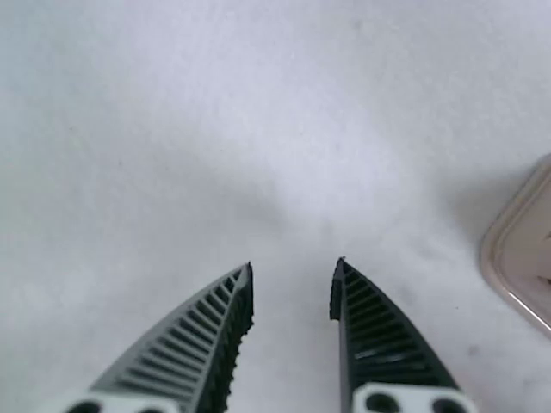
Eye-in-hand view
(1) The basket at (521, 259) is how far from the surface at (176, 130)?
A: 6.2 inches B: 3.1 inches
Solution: A
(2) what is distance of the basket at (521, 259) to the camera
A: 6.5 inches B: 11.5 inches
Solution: A
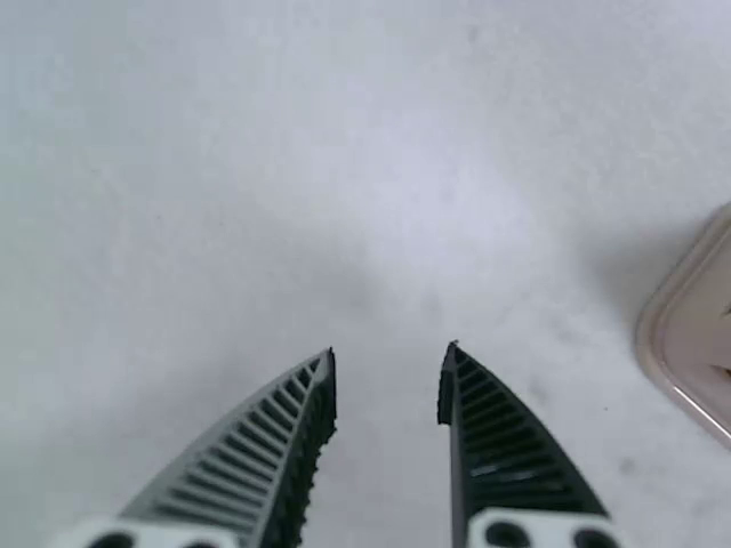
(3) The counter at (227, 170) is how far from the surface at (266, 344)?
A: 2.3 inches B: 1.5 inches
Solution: A
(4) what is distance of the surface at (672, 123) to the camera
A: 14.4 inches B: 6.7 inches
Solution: B
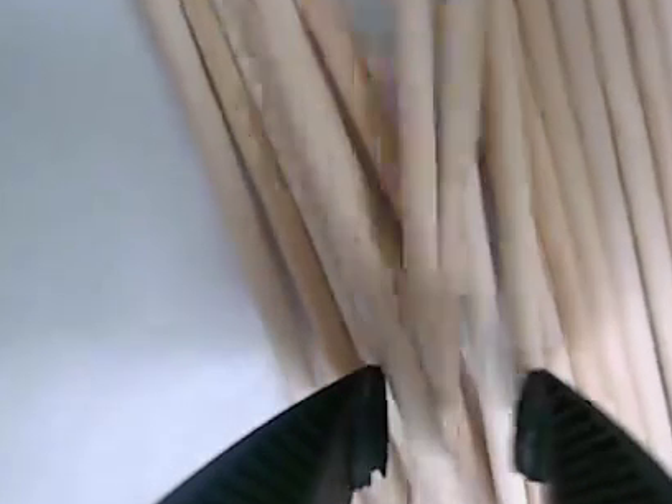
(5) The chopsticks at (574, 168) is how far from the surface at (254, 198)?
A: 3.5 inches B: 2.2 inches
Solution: B
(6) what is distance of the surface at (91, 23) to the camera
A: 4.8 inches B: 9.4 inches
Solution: A
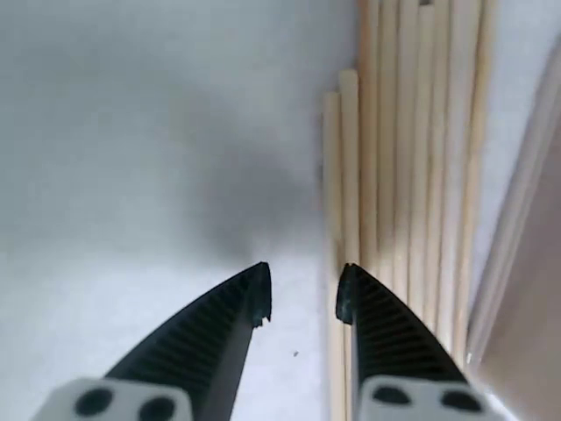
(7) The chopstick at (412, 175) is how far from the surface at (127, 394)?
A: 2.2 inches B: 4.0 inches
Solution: B
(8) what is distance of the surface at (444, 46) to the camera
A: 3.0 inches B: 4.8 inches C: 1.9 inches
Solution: B
